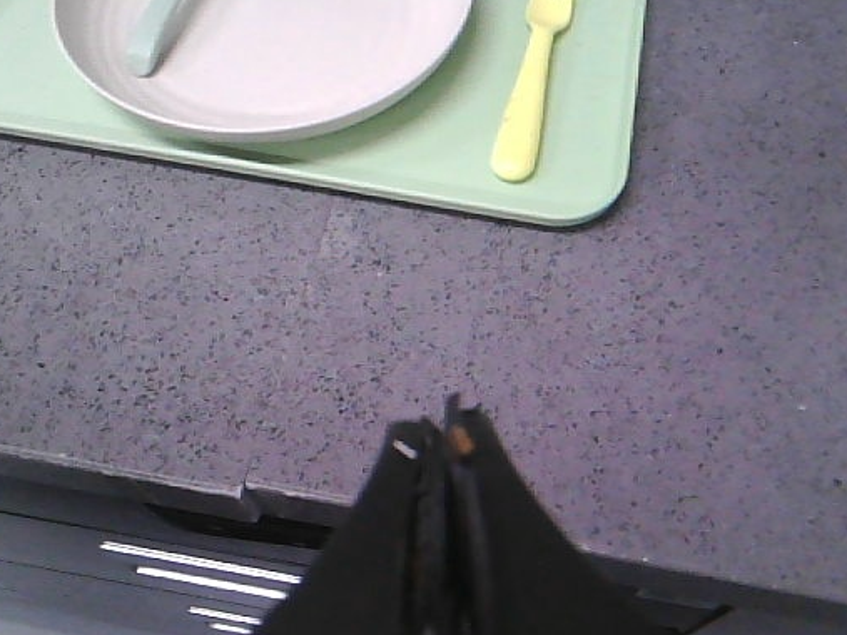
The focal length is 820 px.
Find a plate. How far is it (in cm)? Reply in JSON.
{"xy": [343, 4], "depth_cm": 46.7}
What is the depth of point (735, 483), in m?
0.325
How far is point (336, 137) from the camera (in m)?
0.419
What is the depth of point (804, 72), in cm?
44.3
